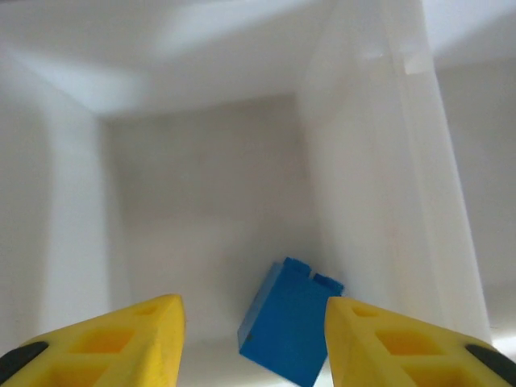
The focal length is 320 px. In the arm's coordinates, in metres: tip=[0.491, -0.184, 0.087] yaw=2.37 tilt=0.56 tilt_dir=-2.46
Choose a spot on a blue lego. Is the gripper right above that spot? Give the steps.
Blue lego: at (282, 328)
Where the gripper would land: (245, 277)
Error right in the image ≈ 0.013 m
Error up in the image ≈ -0.014 m
Image right, in the arm's axes = (cos(yaw), sin(yaw)) = (cos(2.37), sin(2.37)) = (-0.717, 0.697)
Image up, in the arm's axes = (-sin(yaw), cos(yaw)) = (-0.697, -0.717)
Move = error right * image right + error up * image up = 0.013 * (-0.717, 0.697) + (-0.014) * (-0.697, -0.717) = (0.000, 0.019) m
New position = tip + move = (0.491, -0.184) + (0.000, 0.019) = (0.491, -0.165) m
Distance to move = sqrt(0.000^2 + 0.019^2) = 0.019 m
Lined up (within 0.02 m)? 0.019 < 0.02, so yes
